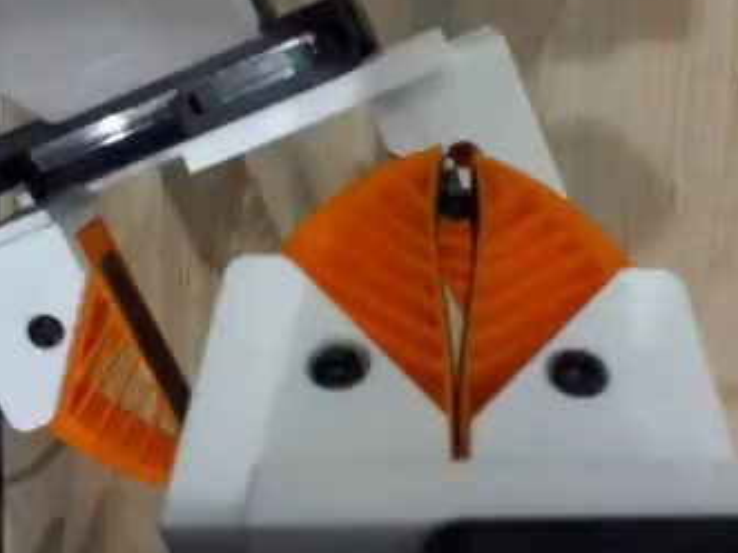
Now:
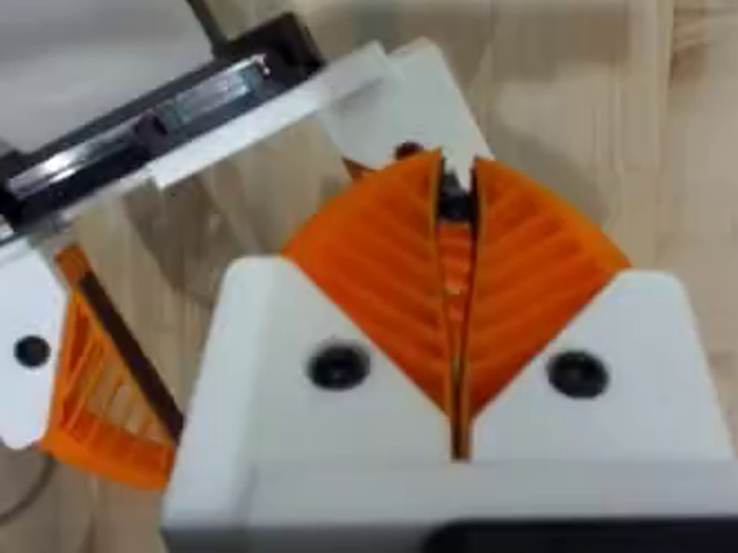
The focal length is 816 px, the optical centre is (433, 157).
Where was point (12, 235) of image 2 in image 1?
[33, 205]
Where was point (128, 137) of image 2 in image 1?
[161, 113]
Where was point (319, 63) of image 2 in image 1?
[374, 47]
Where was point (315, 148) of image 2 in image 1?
[358, 128]
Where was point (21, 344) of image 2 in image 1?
[34, 323]
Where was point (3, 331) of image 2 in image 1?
[17, 308]
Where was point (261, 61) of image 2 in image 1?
[311, 41]
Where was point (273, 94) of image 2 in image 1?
[321, 79]
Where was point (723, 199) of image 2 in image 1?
out of view
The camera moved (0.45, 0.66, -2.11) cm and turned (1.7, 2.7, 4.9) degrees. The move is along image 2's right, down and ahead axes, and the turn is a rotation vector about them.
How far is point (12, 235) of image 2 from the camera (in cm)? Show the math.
Match in image 1: (33, 205)
Lens distortion: small
Corrected for the turn = (33, 205) rotated by (-1.7, -2.7, -4.9) degrees = (-10, 267)
Shift in y = 267 - 235 = 32 px
Pixels from centre = 267 - 157 = 110 px
Depth = (focal length * move down - pixels from centre * move ahead) / shift = (816 * 0.66 - 110 * (-2.11)) / 32 = (538.56 - (-232.1)) / 32 = 770.66 / 32 = 24.1 cm
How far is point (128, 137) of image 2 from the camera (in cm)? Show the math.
Match in image 1: (161, 113)
Lens distortion: small
Corrected for the turn = (161, 113) rotated by (-1.7, -2.7, -4.9) degrees = (116, 162)
Shift in y = 162 - 137 = 25 px
Pixels from centre = 162 - 157 = 5 px
Depth = (focal length * move down - pixels from centre * move ahead) / shift = (816 * 0.66 - 5 * (-2.11)) / 25 = (538.56 - (-10.55)) / 25 = 549.11 / 25 = 22.0 cm
